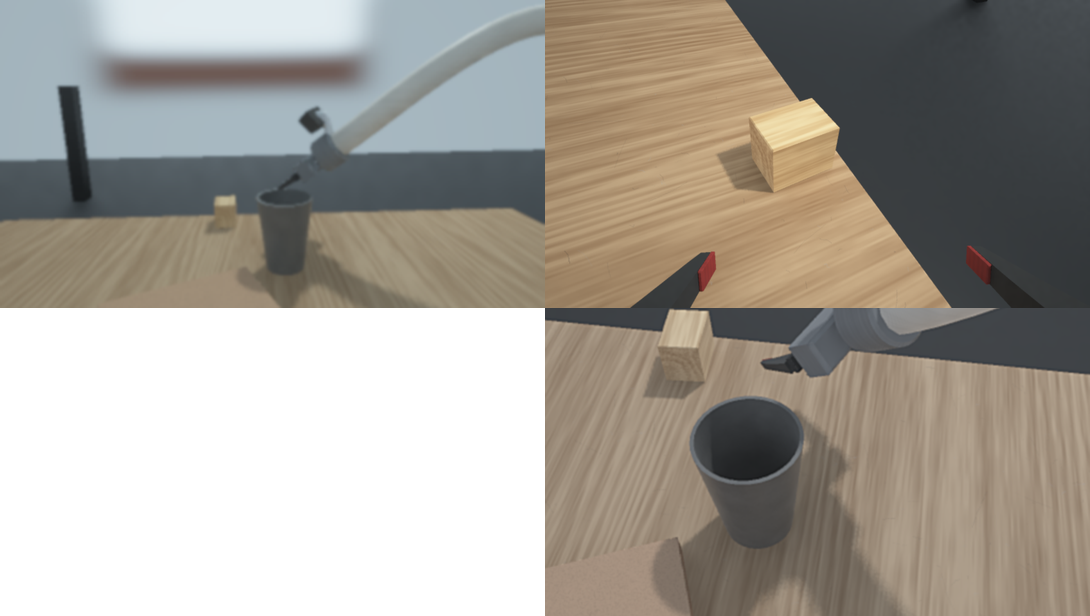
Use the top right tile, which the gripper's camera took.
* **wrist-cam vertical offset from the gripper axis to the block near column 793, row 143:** Up 2.8cm.
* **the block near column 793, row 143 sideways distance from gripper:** Left 2.4cm.
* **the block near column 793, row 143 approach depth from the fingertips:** 11.3cm.
